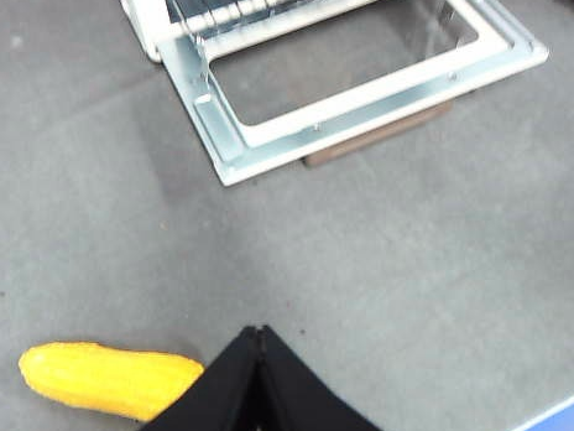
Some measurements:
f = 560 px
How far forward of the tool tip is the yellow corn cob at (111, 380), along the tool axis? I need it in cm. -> Approx. 20.3 centimeters.
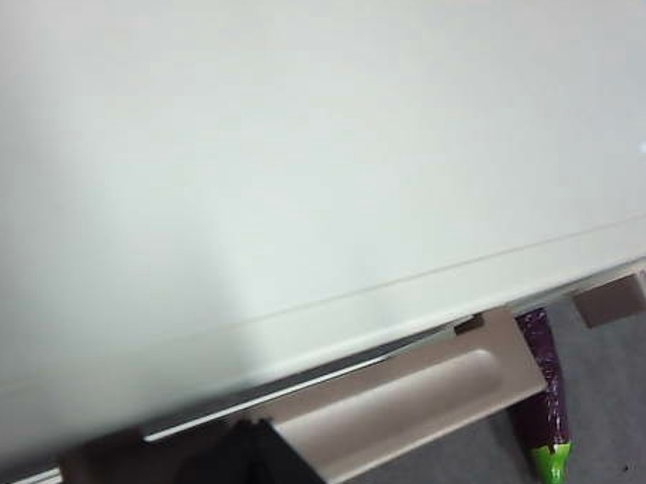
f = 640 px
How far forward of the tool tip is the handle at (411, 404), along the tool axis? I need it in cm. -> Approx. 3.8 centimeters.
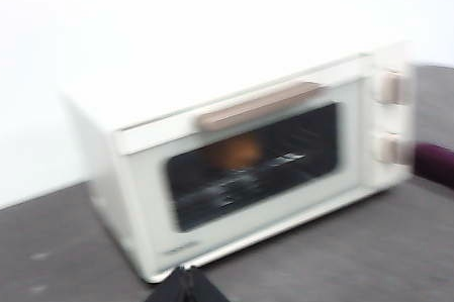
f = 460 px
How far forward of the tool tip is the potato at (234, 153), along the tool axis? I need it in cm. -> Approx. 33.9 centimeters.
